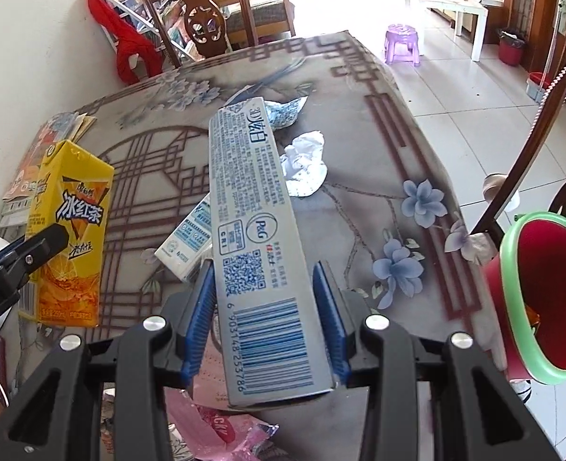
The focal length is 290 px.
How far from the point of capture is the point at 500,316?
0.851 feet

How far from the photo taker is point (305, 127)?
1.351 ft

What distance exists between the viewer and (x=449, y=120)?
1.332 metres

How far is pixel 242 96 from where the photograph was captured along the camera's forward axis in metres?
0.485

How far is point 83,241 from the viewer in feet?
0.574

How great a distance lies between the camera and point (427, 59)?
1.643m

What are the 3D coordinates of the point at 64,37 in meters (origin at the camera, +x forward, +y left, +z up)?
(0.650, 0.790, 0.669)

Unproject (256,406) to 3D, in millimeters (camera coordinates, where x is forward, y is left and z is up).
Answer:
(88, 8, -61)

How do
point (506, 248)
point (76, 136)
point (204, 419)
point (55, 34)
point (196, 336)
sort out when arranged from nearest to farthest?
point (196, 336), point (204, 419), point (506, 248), point (76, 136), point (55, 34)

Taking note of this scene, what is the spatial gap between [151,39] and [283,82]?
919 millimetres

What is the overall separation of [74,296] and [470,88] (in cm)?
208.4

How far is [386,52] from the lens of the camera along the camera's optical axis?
165.5 cm

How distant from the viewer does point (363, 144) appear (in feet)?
1.231

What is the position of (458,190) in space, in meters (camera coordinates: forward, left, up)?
(1.130, -0.790, 0.155)

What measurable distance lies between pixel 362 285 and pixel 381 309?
33 mm

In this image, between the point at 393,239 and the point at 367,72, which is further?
the point at 367,72

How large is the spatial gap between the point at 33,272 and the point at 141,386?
0.148 m

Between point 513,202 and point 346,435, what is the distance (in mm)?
588

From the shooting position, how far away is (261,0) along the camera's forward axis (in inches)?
66.35

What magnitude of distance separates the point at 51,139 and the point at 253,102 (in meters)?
0.667

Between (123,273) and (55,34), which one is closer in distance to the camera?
(123,273)

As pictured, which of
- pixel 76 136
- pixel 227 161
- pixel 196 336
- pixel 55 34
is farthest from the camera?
pixel 55 34

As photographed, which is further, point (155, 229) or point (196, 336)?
point (155, 229)
